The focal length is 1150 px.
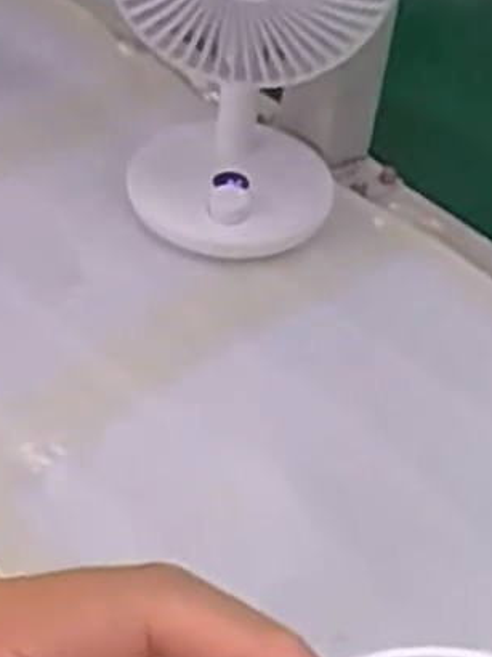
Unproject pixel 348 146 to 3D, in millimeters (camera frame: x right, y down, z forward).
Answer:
(58, -102, 663)

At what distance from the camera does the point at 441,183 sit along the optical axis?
2.724ft

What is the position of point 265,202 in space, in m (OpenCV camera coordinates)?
(0.010, -0.065, 0.603)

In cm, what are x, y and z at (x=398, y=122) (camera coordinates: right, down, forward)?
(10.3, -13.8, 79.4)

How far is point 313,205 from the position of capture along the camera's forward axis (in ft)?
2.028

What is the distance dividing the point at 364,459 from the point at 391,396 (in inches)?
1.21

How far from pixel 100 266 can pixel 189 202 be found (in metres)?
0.057

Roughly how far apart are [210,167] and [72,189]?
0.075m

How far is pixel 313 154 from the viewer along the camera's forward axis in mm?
637

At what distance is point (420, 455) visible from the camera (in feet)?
1.675

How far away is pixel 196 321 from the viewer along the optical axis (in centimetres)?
55.5

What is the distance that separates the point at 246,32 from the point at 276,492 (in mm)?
213

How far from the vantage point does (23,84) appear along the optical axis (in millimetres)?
723

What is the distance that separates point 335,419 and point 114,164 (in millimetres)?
201

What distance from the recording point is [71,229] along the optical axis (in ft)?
1.982

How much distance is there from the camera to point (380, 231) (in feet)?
2.047

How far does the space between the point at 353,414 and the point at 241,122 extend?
0.168 meters

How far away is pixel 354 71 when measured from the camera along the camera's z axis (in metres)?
0.600
